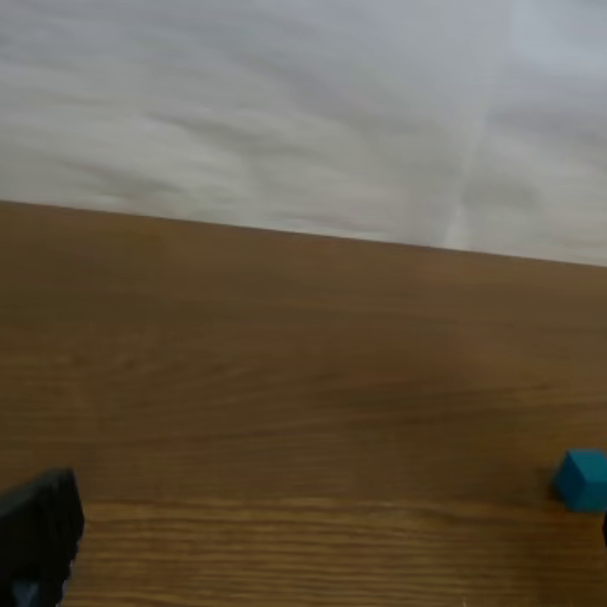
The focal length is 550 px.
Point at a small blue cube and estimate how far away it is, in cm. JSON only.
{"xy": [584, 481], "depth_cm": 33.1}
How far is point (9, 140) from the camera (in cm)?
54.8
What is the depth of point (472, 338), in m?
0.50
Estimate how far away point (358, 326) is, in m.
0.48
